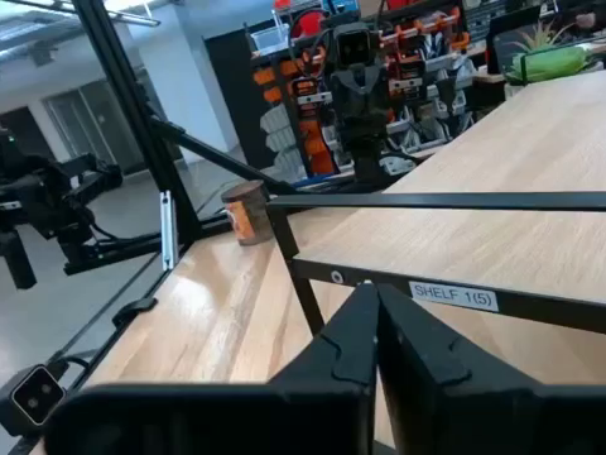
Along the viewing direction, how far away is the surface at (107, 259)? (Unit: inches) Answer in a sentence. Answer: Relative to the camera, the surface at (107, 259) sits at a depth of 35.3 in.
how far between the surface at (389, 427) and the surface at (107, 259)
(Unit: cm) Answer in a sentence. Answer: Measured in 3D, the distance from the surface at (389, 427) to the surface at (107, 259) is 78.0 cm.
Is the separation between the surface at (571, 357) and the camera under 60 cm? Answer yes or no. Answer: Yes.
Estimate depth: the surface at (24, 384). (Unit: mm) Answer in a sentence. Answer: Along the camera's viewing axis, the surface at (24, 384) is 410 mm out.
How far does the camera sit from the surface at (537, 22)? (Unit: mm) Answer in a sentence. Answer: Measured from the camera, the surface at (537, 22) is 2119 mm away.
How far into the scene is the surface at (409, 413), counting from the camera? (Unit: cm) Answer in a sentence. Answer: The camera sees the surface at (409, 413) at a depth of 7.0 cm.
